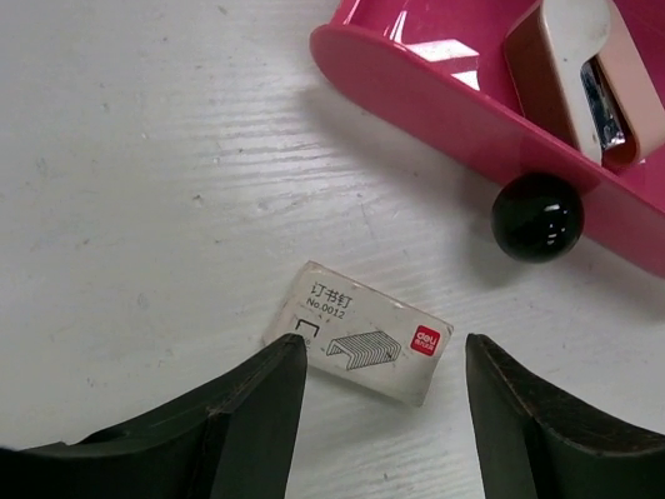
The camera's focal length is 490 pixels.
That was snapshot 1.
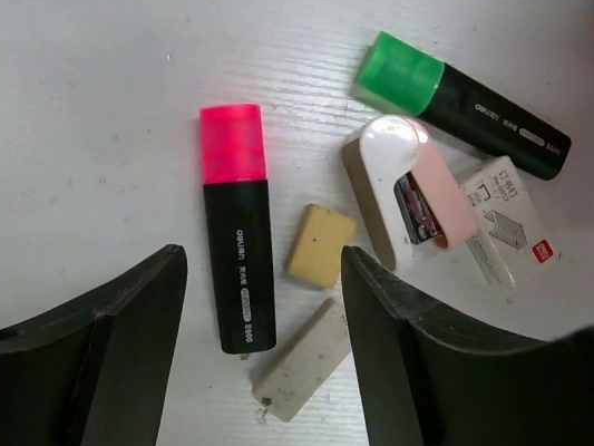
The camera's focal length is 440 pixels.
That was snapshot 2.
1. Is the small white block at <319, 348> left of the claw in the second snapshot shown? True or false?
false
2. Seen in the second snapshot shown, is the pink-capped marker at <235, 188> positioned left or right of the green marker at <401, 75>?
left
